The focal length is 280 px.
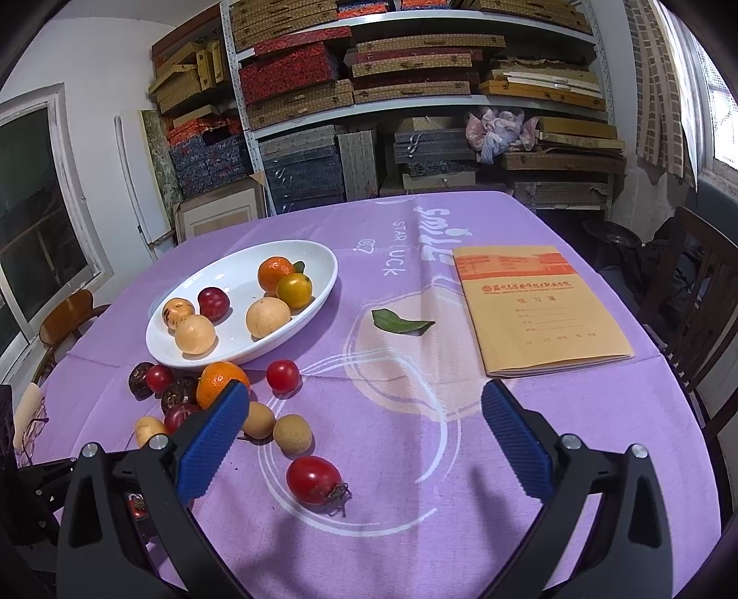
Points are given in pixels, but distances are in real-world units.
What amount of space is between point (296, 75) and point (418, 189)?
788 millimetres

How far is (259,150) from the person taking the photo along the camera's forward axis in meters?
1.246

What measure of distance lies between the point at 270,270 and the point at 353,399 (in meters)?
0.184

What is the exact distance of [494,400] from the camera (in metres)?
0.098

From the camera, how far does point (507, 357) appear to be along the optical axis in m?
0.200

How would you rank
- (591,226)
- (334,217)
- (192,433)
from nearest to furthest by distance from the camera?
(192,433) → (334,217) → (591,226)

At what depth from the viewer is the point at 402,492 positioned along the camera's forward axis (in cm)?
14.0

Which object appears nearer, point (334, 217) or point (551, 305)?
point (551, 305)

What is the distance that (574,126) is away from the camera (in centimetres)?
85.6

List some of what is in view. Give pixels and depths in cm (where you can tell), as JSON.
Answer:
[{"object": "red tomato", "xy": [313, 479], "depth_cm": 13.1}, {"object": "white oval plate", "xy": [318, 257], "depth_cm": 36.1}, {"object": "green leaf", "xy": [401, 321], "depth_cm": 26.7}, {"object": "tan notebook", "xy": [539, 308], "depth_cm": 23.9}, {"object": "wooden chair", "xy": [701, 286]}]

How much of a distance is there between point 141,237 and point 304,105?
112.7 cm

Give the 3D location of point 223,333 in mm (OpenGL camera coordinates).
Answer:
(-162, -35, -294)

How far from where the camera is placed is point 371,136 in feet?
3.860

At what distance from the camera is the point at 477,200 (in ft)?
1.833

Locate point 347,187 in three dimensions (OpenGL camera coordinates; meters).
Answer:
(-0.090, 0.580, -1.337)

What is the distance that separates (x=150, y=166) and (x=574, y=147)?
2250 mm

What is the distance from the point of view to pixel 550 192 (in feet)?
3.455

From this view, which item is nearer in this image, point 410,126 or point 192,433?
point 192,433
